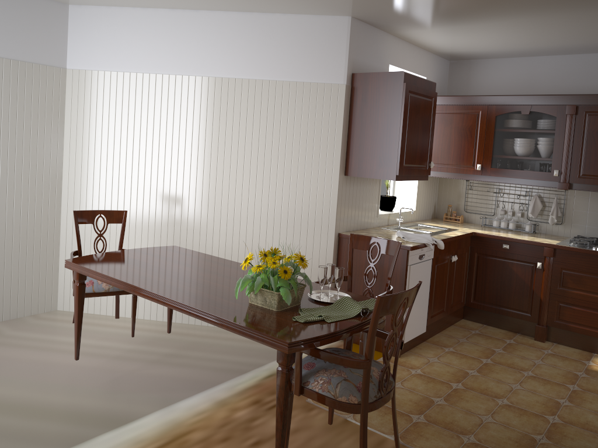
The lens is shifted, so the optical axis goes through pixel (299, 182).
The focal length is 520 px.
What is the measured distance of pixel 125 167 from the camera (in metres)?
4.08

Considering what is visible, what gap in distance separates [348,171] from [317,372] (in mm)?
2113

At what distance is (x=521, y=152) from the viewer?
14.6 feet

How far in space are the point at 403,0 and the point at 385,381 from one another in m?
2.40

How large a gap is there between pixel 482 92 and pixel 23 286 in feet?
14.6

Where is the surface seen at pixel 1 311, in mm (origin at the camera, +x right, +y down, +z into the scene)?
(-2231, 964, 3870)

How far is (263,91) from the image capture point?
12.9 ft

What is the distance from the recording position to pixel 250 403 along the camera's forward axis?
9.52ft

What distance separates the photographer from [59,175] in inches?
162

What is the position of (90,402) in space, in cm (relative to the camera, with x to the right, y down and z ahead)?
(-113, 119, 279)

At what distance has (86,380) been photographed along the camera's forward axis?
3.04 metres

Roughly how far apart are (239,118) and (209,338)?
5.47 ft

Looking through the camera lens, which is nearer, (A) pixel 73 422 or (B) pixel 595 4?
(A) pixel 73 422

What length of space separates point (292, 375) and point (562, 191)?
3718 millimetres

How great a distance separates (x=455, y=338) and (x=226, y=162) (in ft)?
7.57

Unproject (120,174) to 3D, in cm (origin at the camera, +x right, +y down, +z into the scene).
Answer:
(-141, -6, 408)

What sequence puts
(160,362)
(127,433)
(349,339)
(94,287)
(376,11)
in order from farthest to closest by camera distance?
(376,11), (160,362), (94,287), (127,433), (349,339)

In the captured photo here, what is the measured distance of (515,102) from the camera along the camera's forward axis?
14.7ft

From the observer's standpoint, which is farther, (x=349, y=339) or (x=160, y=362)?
(x=160, y=362)

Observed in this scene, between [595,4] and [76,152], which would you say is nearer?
[595,4]

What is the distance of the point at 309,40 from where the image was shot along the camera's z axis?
3877 millimetres

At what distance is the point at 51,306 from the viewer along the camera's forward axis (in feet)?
13.7

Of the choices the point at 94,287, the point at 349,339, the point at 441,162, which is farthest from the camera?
the point at 441,162
